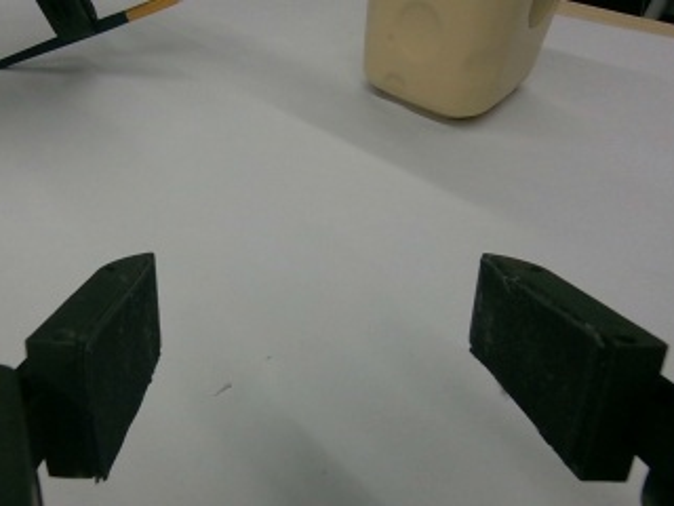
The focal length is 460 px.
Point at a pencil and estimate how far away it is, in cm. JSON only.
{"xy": [91, 26], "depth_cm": 30.0}
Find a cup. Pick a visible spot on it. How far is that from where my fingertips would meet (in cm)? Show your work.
Where the fingertips would meet: pixel (311, 279), depth ≈ 11.2 cm
Cup: pixel (449, 53), depth ≈ 22.6 cm
Ahead = object depth − fingertip depth = 22.6 − 11.2 = 11.4 cm
Right of the fingertips ≈ 7.8 cm
Down from the fingertips ≈ -10.5 cm
Distance = √(ahead² + right² + down²) = √(11.4² + 7.8² + (-10.5)²) = 17.4 cm
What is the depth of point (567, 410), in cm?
7.2
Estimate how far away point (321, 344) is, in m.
0.17
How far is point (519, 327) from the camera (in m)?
0.08
